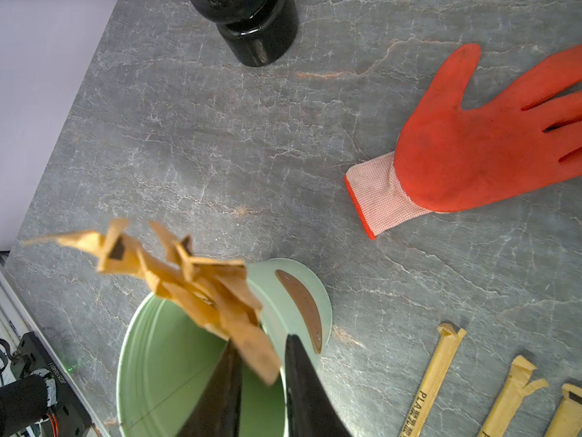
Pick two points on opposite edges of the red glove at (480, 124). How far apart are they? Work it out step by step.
True span ≈ 13.5 cm
Opposite edges: (458, 48), (503, 199)
Apparent span = √((503 − 458)² + (199 − 48)²) = 158 px
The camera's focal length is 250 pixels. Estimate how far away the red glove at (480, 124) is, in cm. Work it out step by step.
Distance from the camera = focal length × true span ÷ apparent span = 250 × 13.5 ÷ 158 = 21.4 cm
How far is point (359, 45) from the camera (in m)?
0.267
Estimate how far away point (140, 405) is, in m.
0.147
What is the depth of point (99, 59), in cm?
44.4
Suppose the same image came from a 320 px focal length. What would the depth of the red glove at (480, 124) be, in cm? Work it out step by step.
Distance from the camera = focal length × true span ÷ apparent span = 320 × 13.5 ÷ 158 = 27.3 cm
